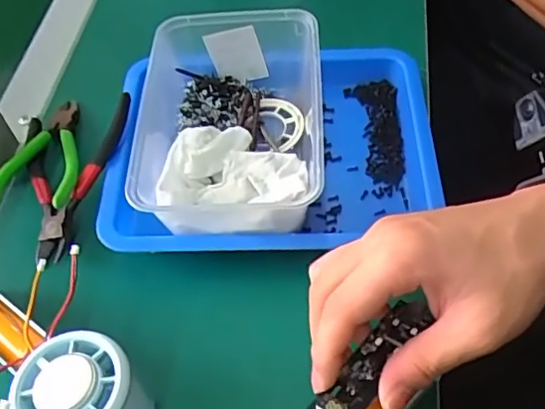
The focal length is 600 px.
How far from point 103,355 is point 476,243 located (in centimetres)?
18.6

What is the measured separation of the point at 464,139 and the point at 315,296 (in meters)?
0.446

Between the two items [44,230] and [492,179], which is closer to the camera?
[44,230]

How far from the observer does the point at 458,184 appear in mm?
718

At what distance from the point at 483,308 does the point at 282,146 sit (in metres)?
0.197

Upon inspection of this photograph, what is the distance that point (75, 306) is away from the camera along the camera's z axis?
35.8 cm

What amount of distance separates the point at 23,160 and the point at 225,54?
0.539ft

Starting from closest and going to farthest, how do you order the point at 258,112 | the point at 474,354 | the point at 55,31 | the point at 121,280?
the point at 474,354, the point at 121,280, the point at 258,112, the point at 55,31

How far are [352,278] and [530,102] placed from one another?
0.454 feet

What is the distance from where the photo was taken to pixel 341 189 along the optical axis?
1.340 ft

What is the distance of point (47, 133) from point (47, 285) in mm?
122

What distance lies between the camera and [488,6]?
22.94 inches

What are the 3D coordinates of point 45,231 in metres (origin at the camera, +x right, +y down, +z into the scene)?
(-0.150, 0.018, 0.391)

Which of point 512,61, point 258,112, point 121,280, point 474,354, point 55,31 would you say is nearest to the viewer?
point 474,354

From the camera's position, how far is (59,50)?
115.1cm

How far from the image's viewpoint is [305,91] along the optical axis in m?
0.455

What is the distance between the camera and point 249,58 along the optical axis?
44.4 centimetres

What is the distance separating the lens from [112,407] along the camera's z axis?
27.6cm

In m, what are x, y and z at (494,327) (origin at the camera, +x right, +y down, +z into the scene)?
(0.100, 0.055, 0.269)

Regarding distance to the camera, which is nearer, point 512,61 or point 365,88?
point 365,88

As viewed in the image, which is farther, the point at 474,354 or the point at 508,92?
the point at 508,92

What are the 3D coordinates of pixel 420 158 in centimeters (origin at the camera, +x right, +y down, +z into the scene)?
(10.2, -3.2, 41.4)

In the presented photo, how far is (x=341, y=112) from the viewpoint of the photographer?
1.479ft
